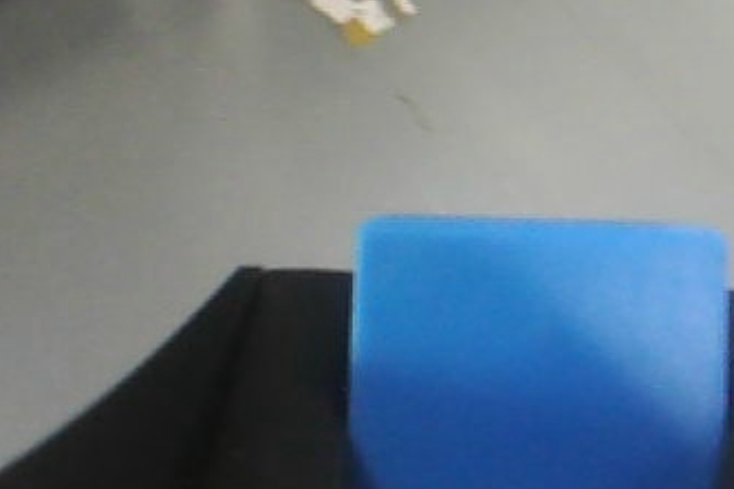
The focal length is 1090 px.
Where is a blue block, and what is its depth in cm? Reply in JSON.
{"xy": [545, 408], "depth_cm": 9.9}
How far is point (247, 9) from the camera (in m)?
1.307
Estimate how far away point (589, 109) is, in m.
1.291
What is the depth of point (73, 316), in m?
1.069
